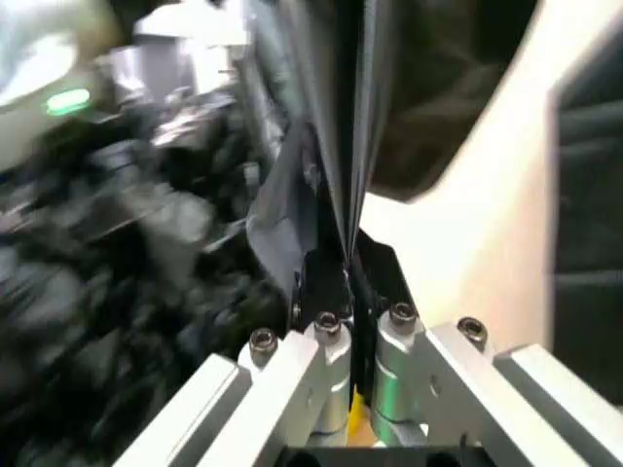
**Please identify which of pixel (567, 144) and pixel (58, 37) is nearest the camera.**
pixel (58, 37)

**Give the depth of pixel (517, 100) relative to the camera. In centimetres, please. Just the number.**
39.5

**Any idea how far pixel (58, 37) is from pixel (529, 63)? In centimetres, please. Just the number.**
47.8

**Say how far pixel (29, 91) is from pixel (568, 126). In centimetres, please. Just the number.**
45.0

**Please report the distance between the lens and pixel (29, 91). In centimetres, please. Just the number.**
21.5

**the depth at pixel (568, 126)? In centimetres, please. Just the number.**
30.0

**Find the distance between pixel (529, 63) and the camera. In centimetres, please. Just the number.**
38.2

